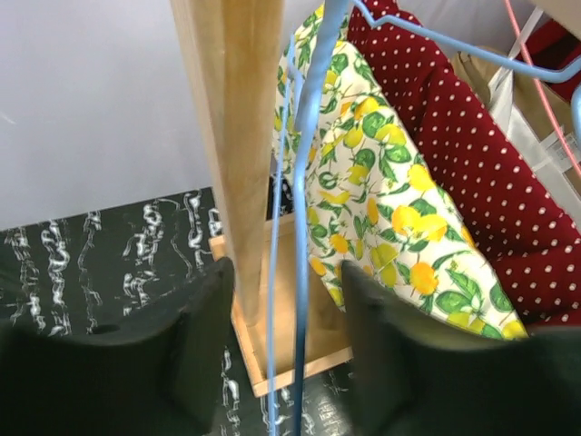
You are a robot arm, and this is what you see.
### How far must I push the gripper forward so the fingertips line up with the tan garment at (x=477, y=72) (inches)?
Approximately 10.6 inches.

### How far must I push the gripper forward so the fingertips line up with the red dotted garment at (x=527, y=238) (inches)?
Approximately 2.7 inches.

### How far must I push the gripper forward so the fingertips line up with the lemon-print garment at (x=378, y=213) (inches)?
Approximately 4.1 inches.

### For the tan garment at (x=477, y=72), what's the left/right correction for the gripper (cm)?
Something like 19.1 centimetres to the right.

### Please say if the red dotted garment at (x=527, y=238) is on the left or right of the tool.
I'd say right.

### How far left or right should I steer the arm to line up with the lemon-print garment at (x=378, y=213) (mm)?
Roughly 69 millimetres to the right.

